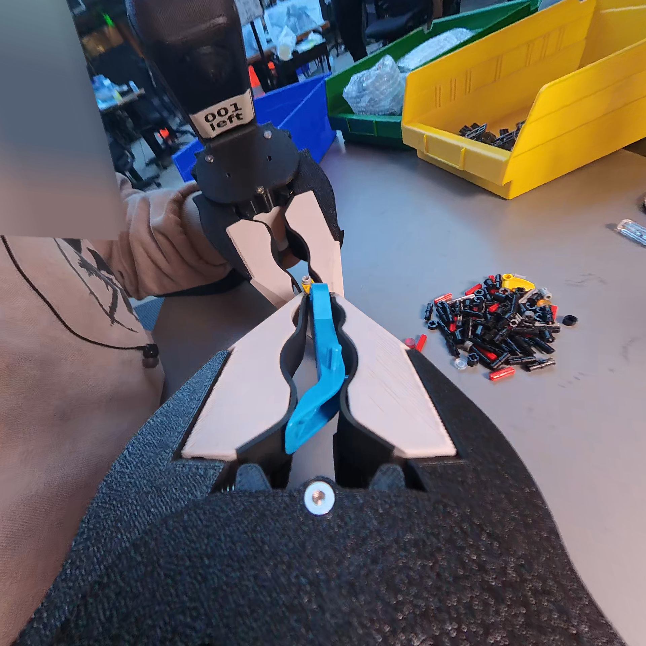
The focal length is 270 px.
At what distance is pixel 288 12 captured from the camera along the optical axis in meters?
2.02

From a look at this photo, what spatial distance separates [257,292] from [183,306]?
0.11m

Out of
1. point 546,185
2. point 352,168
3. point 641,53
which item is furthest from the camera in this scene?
point 352,168

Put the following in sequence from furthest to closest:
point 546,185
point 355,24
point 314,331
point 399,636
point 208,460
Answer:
point 355,24 > point 546,185 > point 314,331 > point 208,460 > point 399,636

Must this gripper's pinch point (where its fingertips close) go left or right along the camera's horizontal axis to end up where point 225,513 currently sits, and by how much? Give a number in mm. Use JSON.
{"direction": "left", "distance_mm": 18}

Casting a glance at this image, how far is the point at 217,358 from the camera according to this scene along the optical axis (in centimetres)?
9.1

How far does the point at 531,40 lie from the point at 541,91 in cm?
27.2

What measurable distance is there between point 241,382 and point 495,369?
18.1 cm

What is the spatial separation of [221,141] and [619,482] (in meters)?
0.31

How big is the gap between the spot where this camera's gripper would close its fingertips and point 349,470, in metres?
0.11

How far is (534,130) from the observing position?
0.791 feet

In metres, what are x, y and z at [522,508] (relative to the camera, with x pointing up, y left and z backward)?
(-0.037, -0.040, -0.054)

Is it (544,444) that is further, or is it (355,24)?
(355,24)

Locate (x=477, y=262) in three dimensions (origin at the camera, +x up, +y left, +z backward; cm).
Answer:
(5.7, -14.6, -25.6)

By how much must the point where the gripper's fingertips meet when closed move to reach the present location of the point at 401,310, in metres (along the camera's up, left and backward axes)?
(-0.003, -0.072, -0.094)

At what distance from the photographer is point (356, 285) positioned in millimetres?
285

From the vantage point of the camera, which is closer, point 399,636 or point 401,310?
point 399,636

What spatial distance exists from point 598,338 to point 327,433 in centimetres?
19.7

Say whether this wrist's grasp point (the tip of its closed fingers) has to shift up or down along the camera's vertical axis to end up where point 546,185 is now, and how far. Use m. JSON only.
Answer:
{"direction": "up", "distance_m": 0.135}

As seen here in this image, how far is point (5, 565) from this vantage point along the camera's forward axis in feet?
0.42

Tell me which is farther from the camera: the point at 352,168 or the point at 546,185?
the point at 352,168

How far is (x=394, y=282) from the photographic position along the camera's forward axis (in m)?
0.27

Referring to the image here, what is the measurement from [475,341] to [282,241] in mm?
167

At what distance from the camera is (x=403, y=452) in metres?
0.06

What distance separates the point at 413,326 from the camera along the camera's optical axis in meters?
0.23

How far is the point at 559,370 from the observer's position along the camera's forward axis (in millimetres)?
178

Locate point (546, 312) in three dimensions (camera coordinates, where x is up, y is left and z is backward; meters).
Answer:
(0.007, -0.162, -0.196)
